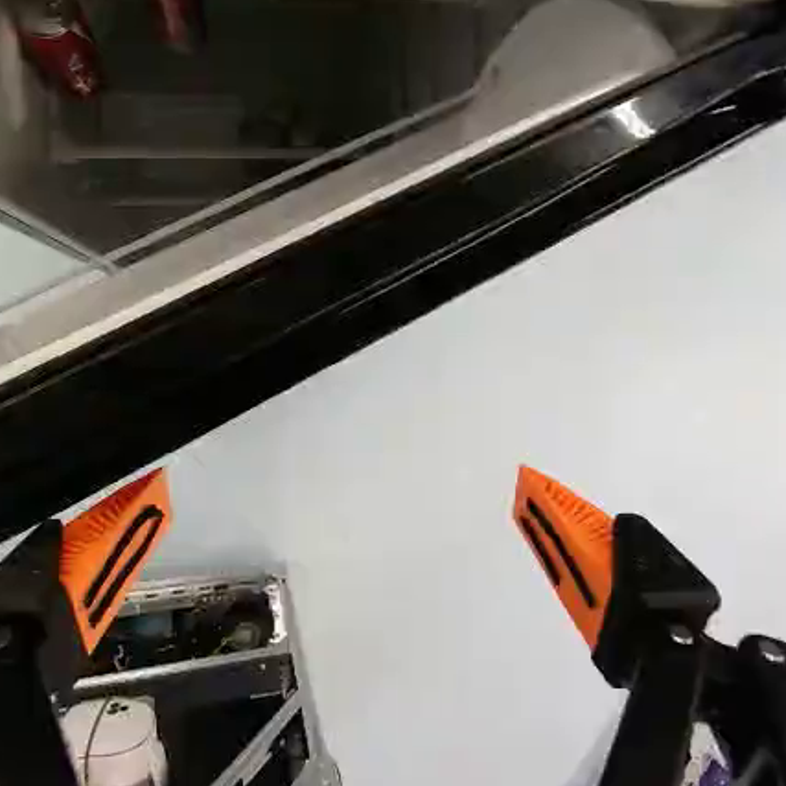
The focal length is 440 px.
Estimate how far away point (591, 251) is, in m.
1.06
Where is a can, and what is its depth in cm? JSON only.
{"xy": [48, 15], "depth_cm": 35.6}
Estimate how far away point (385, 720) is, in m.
1.05
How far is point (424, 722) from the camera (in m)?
1.07
